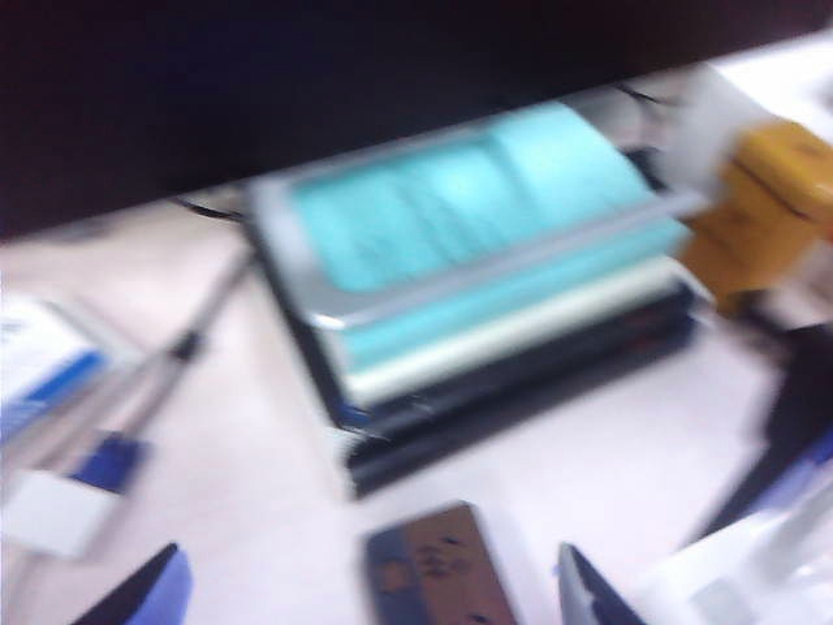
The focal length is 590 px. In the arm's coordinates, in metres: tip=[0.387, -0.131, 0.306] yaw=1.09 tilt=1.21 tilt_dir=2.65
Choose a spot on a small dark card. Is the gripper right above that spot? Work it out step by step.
Small dark card: pixel (437, 568)
Spot straight below the gripper: below the picture
Offset right in the picture ≈ 0.023 m
Offset up in the picture ≈ 0.073 m
Picture right, in the arm's axes = (cos(yaw), sin(yaw)) = (cos(1.09), sin(1.09)) = (0.462, 0.887)
Picture up, in the arm's axes = (-sin(yaw), cos(yaw)) = (-0.887, 0.462)
Move = offset right · picture right + offset up · picture up = 0.023 · (0.462, 0.887) + 0.073 · (-0.887, 0.462) = (-0.054, 0.054) m
Target = tip + move = (0.387, -0.131) + (-0.054, 0.054) = (0.333, -0.077) m
Length of the move = √((-0.054)² + 0.054²) = 0.076 m
Lined up (within 0.02 m)? 0.076 ≥ 0.02, so no
